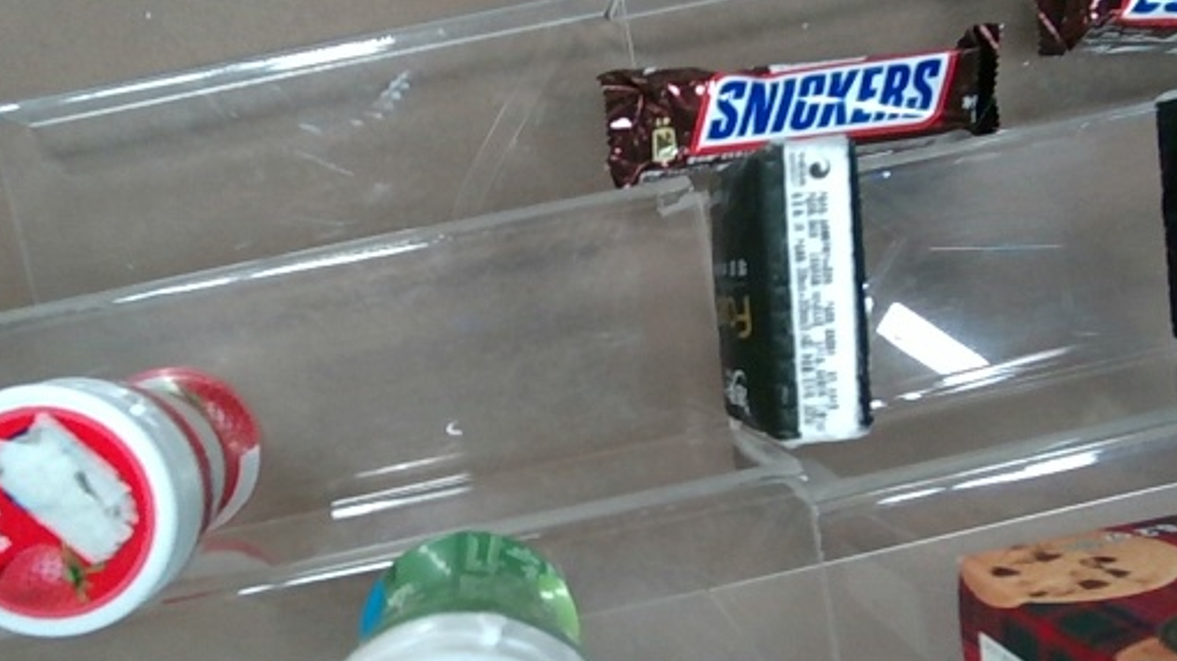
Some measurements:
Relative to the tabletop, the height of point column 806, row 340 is 14.2 centimeters.
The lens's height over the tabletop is 35.9 centimeters.
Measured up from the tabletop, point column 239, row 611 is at 13.8 centimeters.
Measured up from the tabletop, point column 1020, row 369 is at 1.8 centimeters.
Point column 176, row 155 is 0.0 centimeters above the tabletop.
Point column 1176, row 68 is 1.8 centimeters above the tabletop.
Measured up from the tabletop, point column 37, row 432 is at 17.2 centimeters.
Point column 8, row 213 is 0.0 centimeters above the tabletop.
